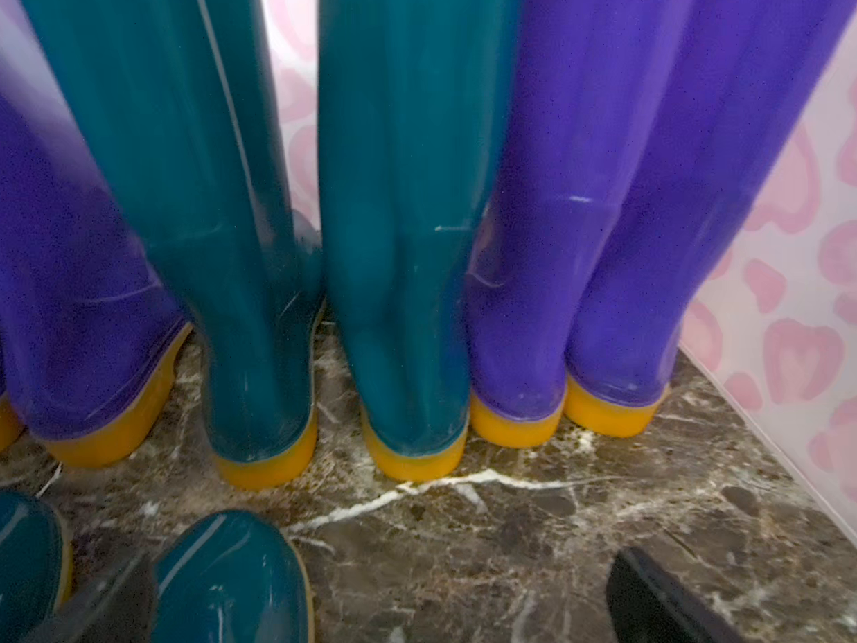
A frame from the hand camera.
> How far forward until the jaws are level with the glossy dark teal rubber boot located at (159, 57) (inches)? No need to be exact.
3 inches
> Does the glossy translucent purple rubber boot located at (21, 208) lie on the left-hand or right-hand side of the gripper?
left
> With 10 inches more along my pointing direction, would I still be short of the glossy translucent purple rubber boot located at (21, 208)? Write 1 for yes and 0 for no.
0
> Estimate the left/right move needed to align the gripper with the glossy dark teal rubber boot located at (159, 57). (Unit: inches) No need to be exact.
left 2 inches
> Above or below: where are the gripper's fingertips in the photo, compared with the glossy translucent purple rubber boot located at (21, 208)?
below
